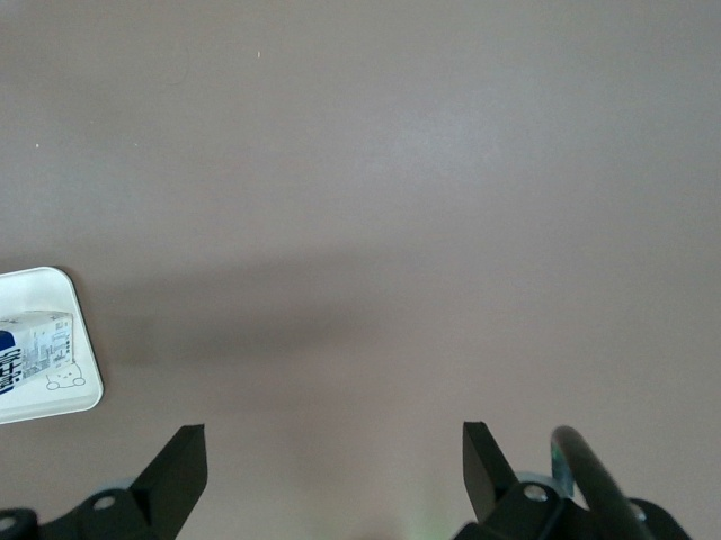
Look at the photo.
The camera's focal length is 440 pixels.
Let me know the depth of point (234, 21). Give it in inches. 21.5
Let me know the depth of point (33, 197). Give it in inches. 23.4
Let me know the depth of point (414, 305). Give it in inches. 24.0
